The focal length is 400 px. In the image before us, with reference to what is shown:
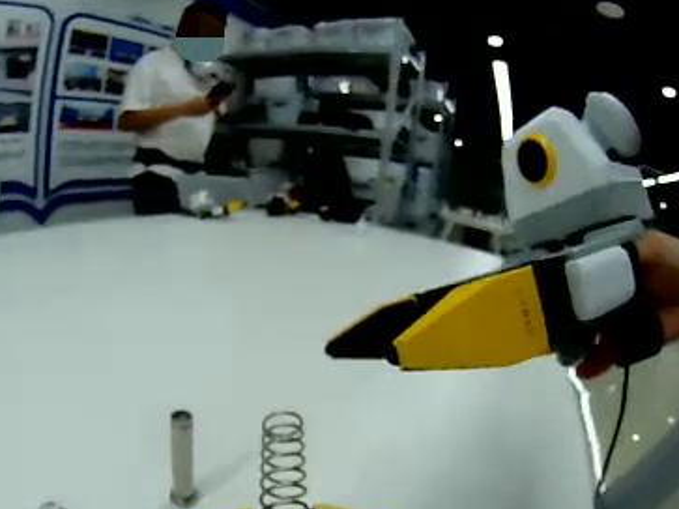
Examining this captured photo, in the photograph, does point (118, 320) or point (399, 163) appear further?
point (399, 163)

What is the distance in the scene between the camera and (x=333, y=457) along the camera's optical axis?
0.784 feet

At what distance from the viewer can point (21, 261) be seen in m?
0.547

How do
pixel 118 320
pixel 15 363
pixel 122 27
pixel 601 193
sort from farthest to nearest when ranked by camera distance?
pixel 122 27, pixel 118 320, pixel 15 363, pixel 601 193

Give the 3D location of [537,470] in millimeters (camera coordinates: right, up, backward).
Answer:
(165, -157, -251)

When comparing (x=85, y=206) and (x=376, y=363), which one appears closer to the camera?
(x=376, y=363)

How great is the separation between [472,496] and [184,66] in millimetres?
1708

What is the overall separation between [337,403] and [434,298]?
16.7 cm

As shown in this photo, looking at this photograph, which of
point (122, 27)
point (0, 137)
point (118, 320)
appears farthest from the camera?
point (122, 27)

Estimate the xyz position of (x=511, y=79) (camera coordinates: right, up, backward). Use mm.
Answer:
(2195, 2234, -4303)

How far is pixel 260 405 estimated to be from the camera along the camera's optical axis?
286 millimetres

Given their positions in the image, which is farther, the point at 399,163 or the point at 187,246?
the point at 399,163

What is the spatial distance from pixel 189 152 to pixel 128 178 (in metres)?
1.052

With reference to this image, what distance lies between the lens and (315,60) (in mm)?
2552

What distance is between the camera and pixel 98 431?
0.683 feet

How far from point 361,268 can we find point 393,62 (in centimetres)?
180.1

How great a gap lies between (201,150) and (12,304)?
1.364m

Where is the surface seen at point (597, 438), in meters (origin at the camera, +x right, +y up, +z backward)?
(0.263, -0.160, -0.298)

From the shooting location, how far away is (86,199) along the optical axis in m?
2.047

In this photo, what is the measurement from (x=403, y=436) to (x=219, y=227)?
94.8 centimetres

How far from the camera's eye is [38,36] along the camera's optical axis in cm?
145.7

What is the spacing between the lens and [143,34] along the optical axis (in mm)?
2097

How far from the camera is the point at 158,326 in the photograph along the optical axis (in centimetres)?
39.1
